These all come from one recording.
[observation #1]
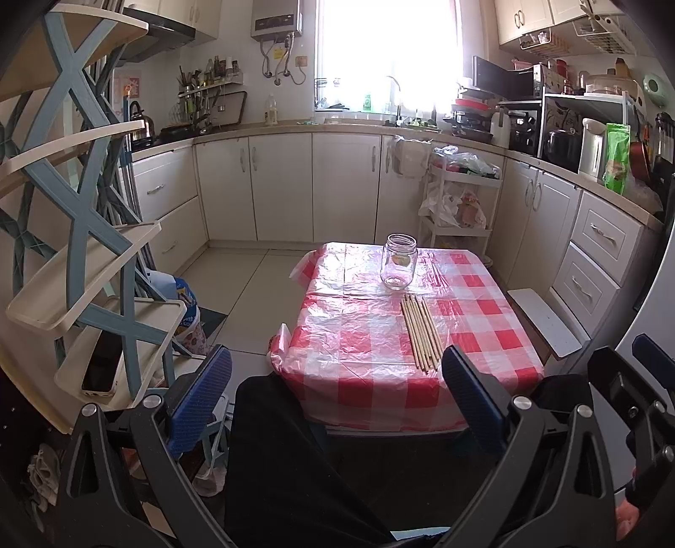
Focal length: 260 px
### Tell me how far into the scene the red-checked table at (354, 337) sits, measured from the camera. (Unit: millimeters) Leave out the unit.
476

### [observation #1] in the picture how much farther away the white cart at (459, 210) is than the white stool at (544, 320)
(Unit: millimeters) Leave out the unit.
516

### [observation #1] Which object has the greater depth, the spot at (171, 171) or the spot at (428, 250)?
spot at (171, 171)

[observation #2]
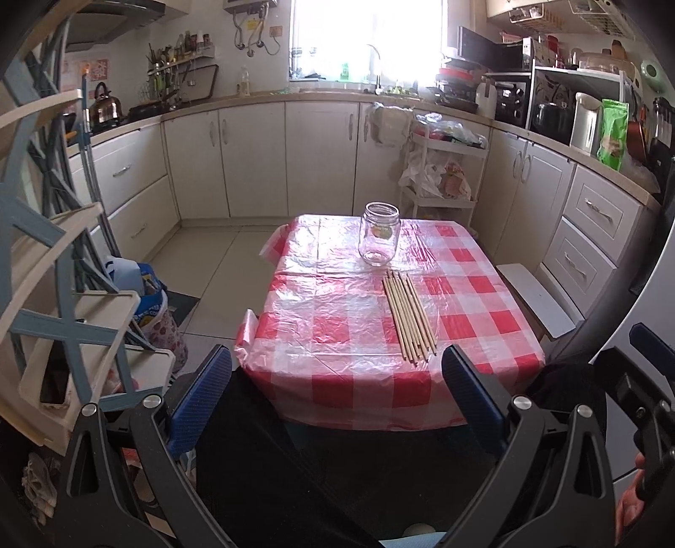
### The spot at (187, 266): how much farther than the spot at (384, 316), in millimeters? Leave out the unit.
782

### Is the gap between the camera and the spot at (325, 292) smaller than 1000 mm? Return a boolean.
True

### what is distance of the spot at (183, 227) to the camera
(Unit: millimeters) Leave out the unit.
1501

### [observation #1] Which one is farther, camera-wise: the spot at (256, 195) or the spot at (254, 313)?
spot at (256, 195)

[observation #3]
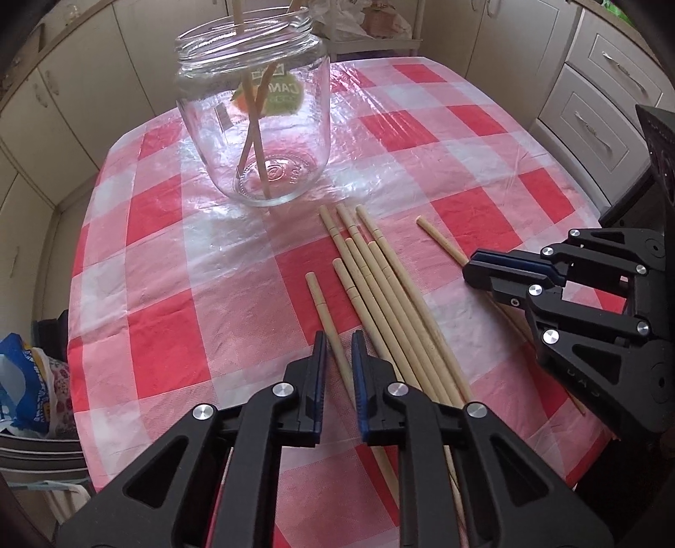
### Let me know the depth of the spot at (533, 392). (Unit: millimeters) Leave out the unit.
112

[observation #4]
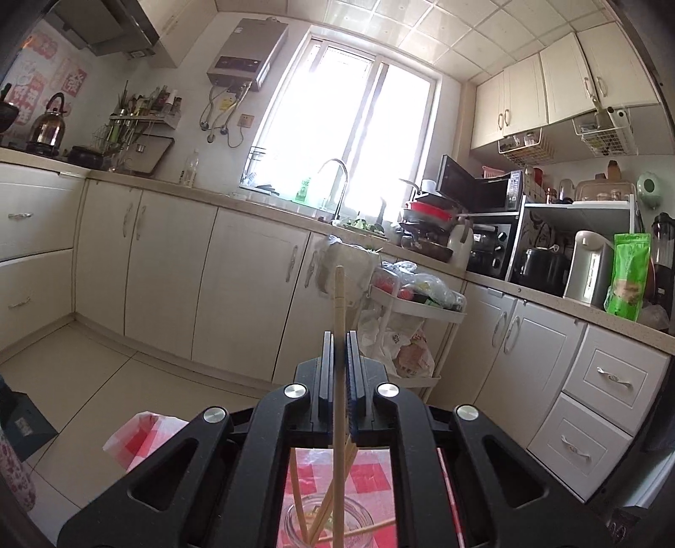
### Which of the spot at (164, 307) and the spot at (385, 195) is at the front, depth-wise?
spot at (164, 307)

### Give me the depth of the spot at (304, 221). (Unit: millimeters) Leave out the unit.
965

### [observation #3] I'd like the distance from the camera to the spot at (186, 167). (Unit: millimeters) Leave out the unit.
185

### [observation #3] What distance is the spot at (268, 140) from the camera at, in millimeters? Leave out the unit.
125

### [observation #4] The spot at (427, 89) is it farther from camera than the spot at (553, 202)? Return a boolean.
True

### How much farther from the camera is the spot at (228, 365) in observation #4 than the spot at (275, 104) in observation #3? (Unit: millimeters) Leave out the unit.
904

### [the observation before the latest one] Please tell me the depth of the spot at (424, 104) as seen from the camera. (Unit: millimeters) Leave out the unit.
224

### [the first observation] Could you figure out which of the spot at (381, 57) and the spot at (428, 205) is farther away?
spot at (381, 57)

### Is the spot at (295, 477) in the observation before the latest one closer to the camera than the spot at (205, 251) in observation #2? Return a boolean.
True

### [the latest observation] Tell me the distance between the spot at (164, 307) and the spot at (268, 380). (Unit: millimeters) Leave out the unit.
555

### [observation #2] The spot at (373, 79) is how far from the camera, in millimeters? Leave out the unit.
1417

